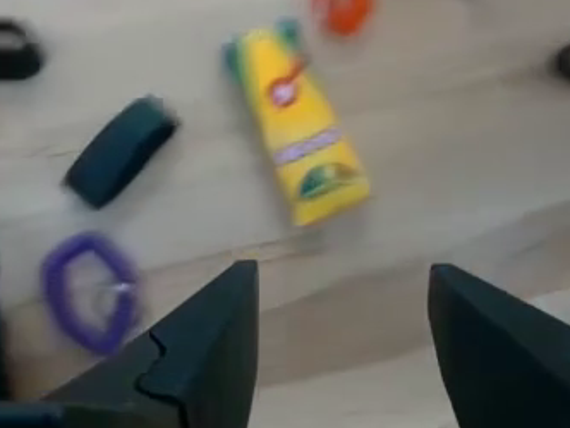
Please report the distance between the lens and the yellow Crayola crayon packet. Roughly 0.264 m
What gripper opening do I need for the yellow Crayola crayon packet? Roughly 0.035 m
What is the true length of the yellow Crayola crayon packet, not its size in pixels? Roughly 0.096 m
